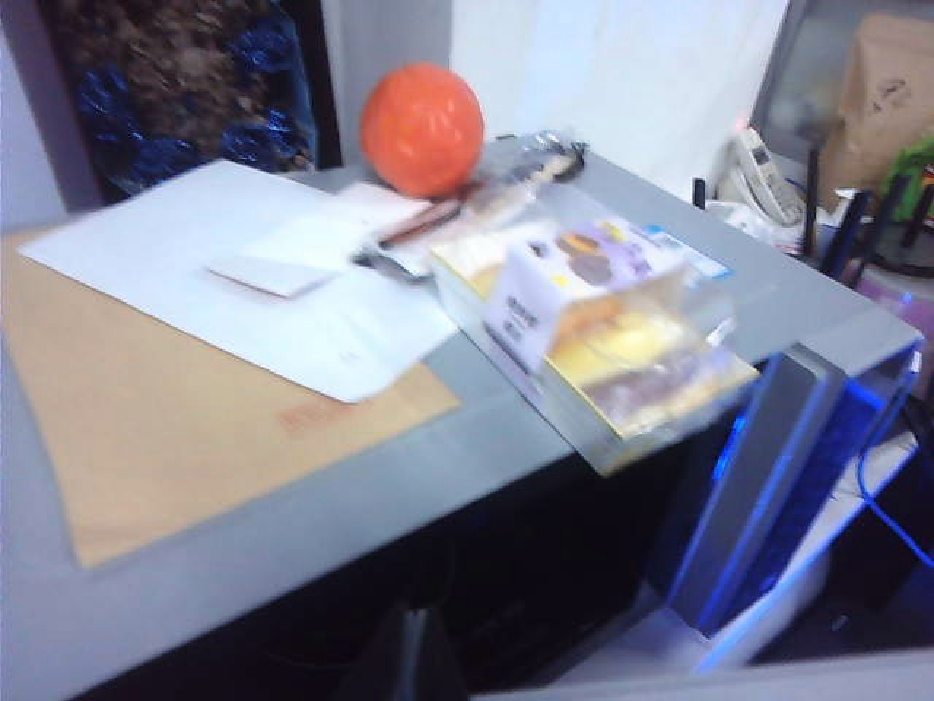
If one person said the brown envelope at pixel (177, 395) is left of the orange ball at pixel (425, 127) and another said the orange ball at pixel (425, 127) is left of the brown envelope at pixel (177, 395), which claim would be wrong, the second claim or the first claim?
the second claim
If the brown envelope at pixel (177, 395) were moved slightly rightward in the frame, would it get farther from the orange ball at pixel (425, 127) in the image?
no
